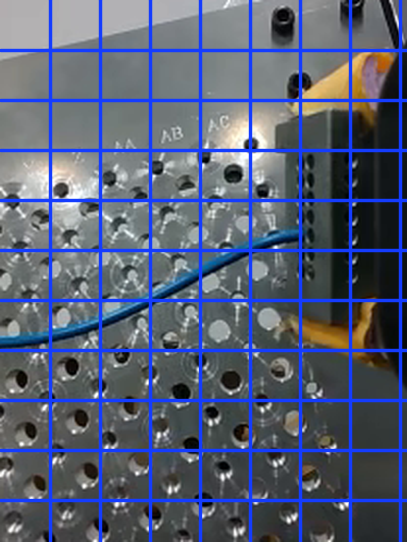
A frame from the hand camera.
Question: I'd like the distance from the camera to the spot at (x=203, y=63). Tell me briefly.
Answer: 0.245 m from the camera.

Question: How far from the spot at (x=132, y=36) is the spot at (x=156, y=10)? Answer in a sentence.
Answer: The distance is about 0.024 m.

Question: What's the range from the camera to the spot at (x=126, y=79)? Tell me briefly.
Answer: About 0.247 m.

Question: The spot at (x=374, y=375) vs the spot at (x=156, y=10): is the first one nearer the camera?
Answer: Yes

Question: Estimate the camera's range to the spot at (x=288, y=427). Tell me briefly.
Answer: 0.229 m.

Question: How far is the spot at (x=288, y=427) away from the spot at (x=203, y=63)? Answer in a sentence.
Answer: They're about 0.151 m apart.

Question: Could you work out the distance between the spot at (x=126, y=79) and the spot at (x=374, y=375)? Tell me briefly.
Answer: Around 0.157 m.

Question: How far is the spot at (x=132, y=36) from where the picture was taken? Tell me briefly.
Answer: Roughly 0.249 m from the viewpoint.

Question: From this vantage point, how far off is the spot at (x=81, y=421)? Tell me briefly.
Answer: 0.239 m or so.

